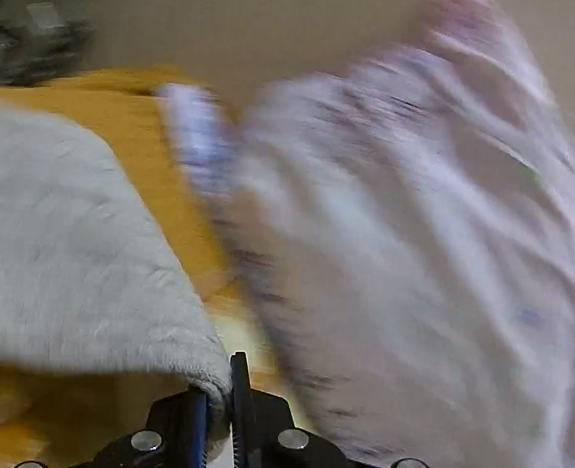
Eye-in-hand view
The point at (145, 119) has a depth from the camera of three hundred one millimetres.
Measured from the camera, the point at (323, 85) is three hundred thirty-three millimetres away.
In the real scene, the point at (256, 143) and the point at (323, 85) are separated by eighty-five millimetres, point to point.
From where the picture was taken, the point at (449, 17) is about three hundred twenty-nine millimetres away.
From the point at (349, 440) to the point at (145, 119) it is three hundred forty-eight millimetres.
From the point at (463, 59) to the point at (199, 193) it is two hundred seventy-eight millimetres.
